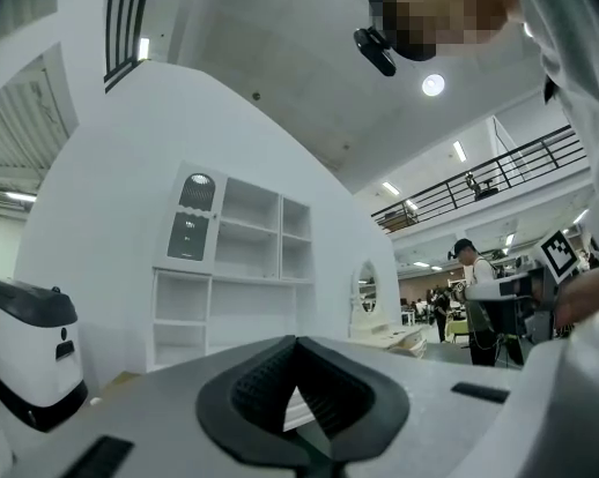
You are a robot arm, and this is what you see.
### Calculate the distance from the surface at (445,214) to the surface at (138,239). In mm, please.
5492 millimeters.

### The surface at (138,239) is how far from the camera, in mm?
813 millimeters.

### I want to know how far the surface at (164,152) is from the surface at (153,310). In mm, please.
1120 millimeters.

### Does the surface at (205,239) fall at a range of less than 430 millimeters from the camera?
No.

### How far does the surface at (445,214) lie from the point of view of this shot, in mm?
3689 millimeters.

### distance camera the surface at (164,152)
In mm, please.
1057 millimeters.

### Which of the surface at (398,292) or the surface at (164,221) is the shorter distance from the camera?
The surface at (164,221).

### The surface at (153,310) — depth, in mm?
622 millimeters.

